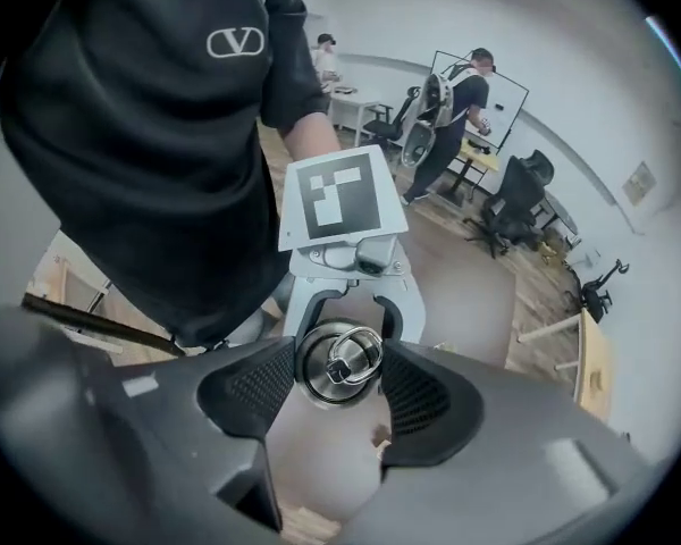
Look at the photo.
Relative to the camera, pixel x=335, y=291 sits at a depth of 150 millimetres.
Pixel x=335, y=291 and pixel x=353, y=233 sit about 60 millimetres from each other.
Relative to the camera, pixel x=353, y=233 sits at a depth of 110 millimetres.
Relative to the camera, pixel x=414, y=241 sits at a depth of 702 millimetres.
The camera is separated from pixel x=391, y=290 by 142 millimetres.
